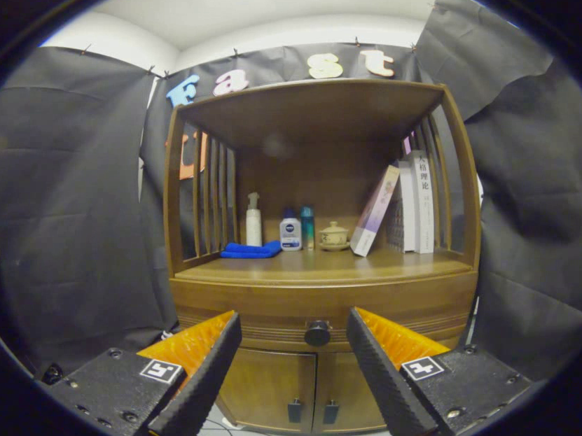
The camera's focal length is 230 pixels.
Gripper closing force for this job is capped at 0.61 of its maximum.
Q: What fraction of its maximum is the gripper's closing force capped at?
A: 0.61 of maximum
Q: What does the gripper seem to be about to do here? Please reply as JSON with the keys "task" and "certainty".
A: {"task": "handling or tidying items on the cabinet, or opening its drawer", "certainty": "low"}
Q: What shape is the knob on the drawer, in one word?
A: Round
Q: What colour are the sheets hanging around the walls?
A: The hanging sheets are a dark grey or black.
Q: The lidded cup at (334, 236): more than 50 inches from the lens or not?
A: No.
